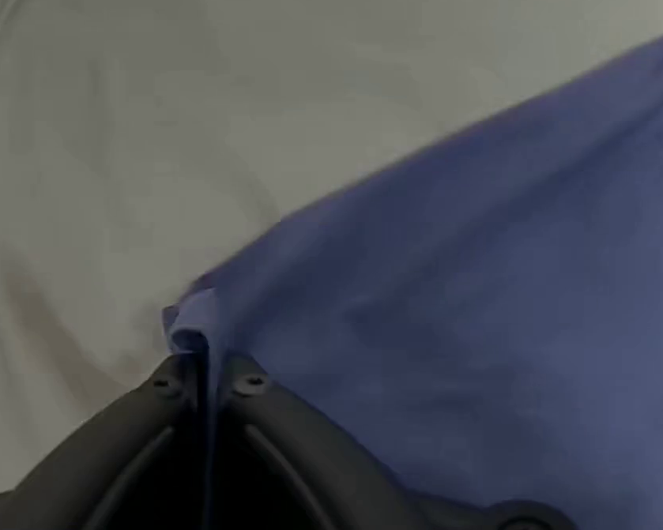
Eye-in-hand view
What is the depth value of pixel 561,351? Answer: Pixel 561,351 sits about 12.5 centimetres away.
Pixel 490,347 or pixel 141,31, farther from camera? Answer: The more distant is pixel 141,31.
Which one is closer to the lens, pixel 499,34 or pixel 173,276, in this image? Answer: Should be pixel 173,276.
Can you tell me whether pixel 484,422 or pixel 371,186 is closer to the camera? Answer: The closer one is pixel 484,422.
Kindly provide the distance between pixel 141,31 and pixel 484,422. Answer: It's about 22.5 centimetres.
